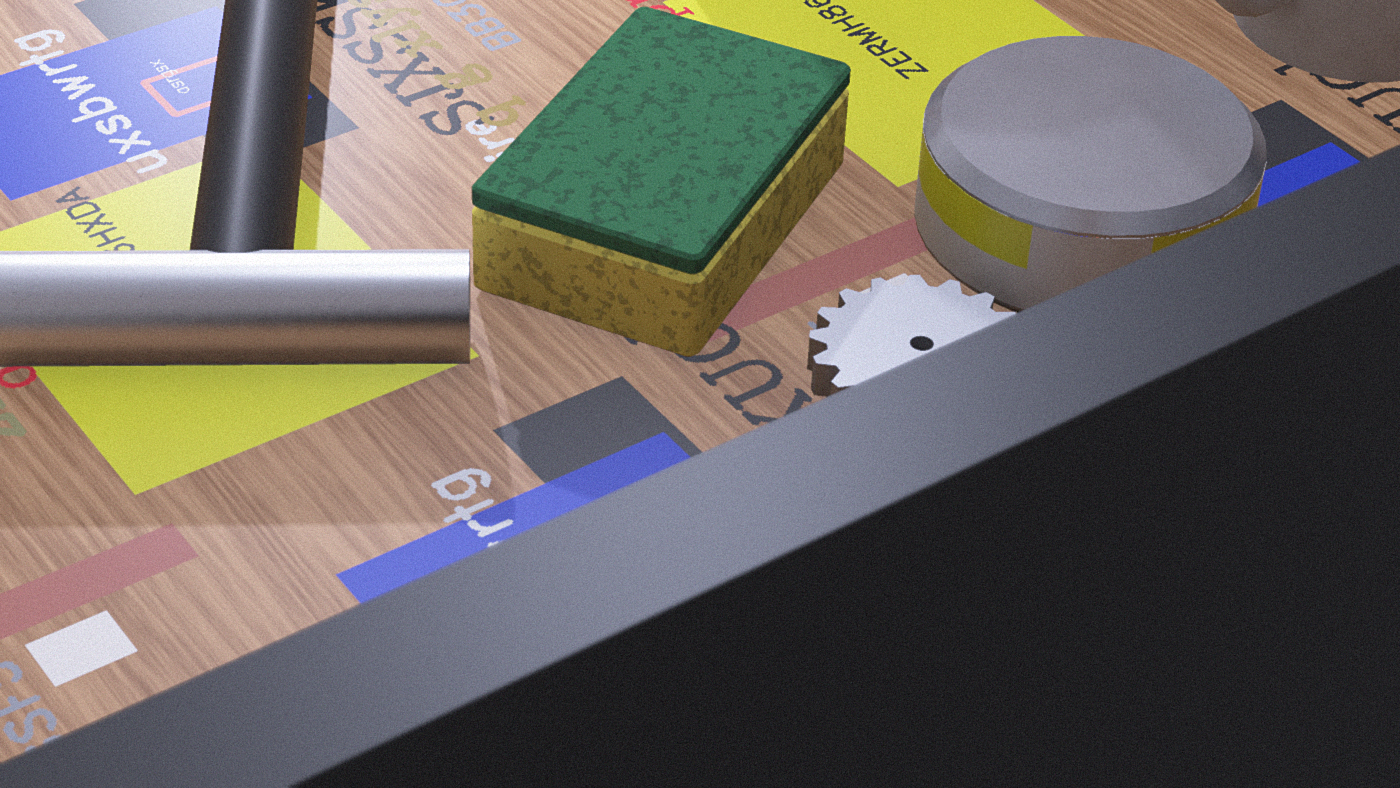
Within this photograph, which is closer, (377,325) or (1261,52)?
(377,325)

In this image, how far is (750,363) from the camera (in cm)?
66.5

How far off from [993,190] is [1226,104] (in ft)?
0.236

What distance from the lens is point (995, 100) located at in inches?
27.28

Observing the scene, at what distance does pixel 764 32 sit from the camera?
2.553 ft

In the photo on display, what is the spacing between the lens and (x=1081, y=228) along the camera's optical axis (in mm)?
658

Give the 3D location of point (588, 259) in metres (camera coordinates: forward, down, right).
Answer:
(0.659, -0.032, -0.026)

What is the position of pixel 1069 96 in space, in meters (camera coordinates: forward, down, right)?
(0.696, -0.074, 0.092)

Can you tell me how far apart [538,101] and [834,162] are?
8.5cm

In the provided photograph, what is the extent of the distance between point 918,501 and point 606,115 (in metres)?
0.362

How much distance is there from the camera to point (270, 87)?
0.704 metres

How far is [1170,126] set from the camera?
0.687m

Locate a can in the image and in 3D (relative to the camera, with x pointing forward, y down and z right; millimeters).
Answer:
[1077, 163], at (673, -56, 91)

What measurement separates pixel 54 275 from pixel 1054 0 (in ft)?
1.009

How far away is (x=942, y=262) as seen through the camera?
0.690m

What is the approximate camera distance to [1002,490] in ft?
1.144

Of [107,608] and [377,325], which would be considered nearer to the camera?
[107,608]
